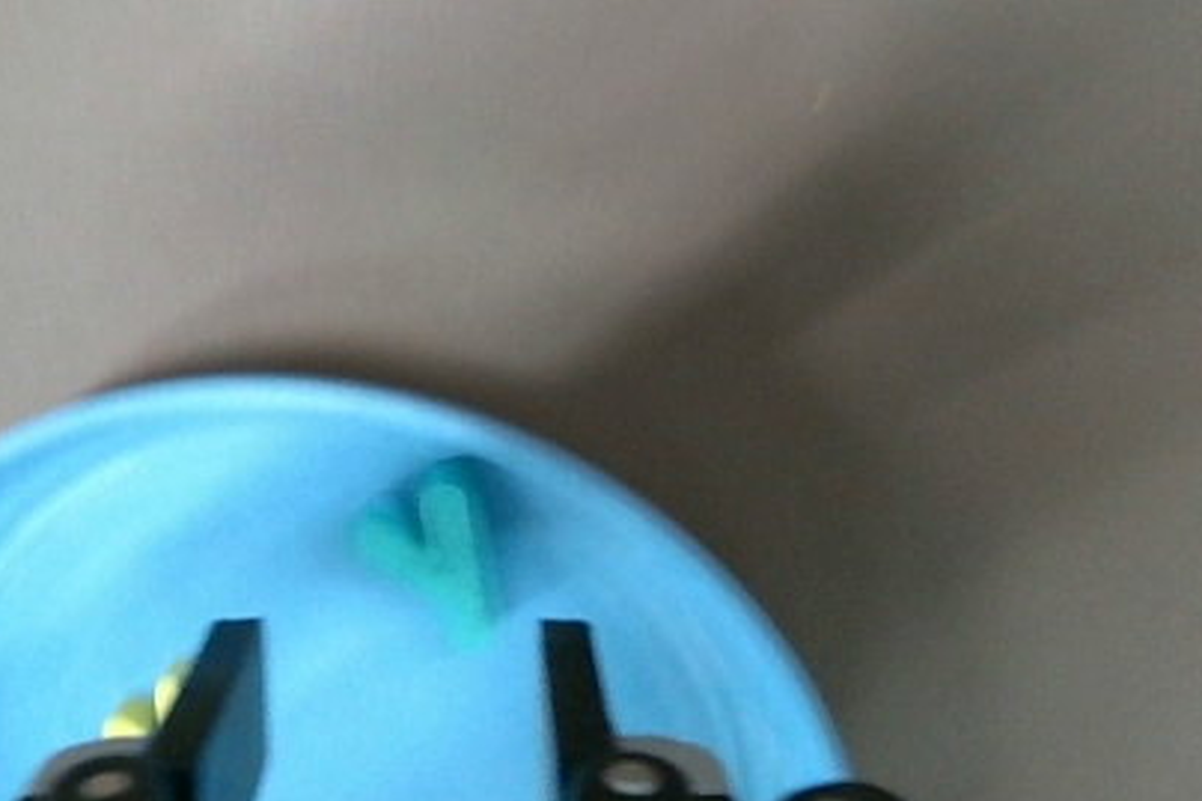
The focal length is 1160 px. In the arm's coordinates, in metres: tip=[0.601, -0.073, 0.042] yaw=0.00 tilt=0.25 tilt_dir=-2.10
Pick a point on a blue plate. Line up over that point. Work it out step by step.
Blue plate: at (66, 561)
Where the gripper would land: (438, 542)
Error right in the image ~ -0.071 m
Error up in the image ~ -0.011 m
Image right, in the arm's axes = (cos(yaw), sin(yaw)) = (cos(0.00), sin(0.00)) = (1.000, 0.000)
Image up, in the arm's axes = (-sin(yaw), cos(yaw)) = (0.000, 1.000)
Move = error right * image right + error up * image up = -0.071 * (1.000, 0.000) + (-0.011) * (0.000, 1.000) = (-0.071, -0.011) m
New position = tip + move = (0.601, -0.073) + (-0.071, -0.011) = (0.530, -0.084) m
Length of the move = sqrt((-0.071)**2 + (-0.011)**2) = 0.072 m
Lined up before moving (within 0.02 m)? 0.072 >= 0.02, so no
